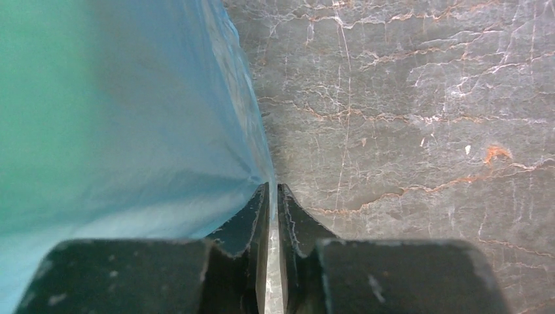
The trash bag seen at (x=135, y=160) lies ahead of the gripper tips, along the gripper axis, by 2.1 cm.
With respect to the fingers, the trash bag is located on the left.
